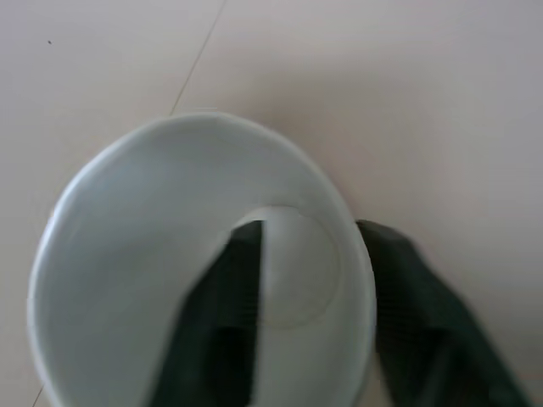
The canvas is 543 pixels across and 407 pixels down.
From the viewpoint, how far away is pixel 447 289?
6.6 cm

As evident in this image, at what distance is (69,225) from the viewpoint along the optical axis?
3.58 inches

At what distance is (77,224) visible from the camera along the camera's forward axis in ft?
0.30

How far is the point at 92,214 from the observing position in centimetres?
9.3

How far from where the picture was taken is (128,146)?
0.09 metres

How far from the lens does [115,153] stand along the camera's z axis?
89 mm

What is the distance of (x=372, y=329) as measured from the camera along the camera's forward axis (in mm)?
69

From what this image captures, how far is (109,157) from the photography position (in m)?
0.09
